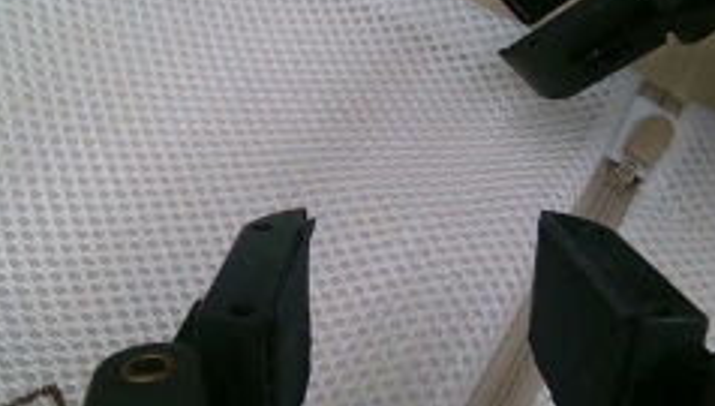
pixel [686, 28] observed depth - 17.3 cm
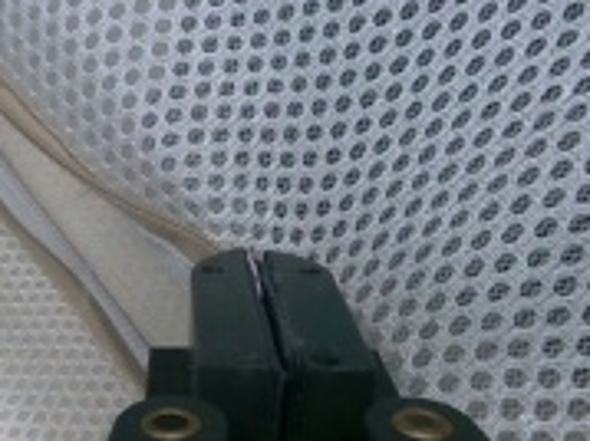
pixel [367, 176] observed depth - 12.3 cm
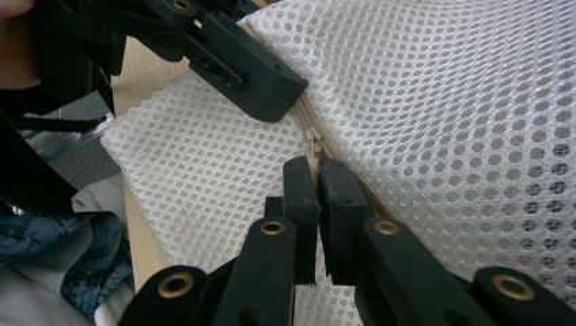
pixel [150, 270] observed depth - 16.2 cm
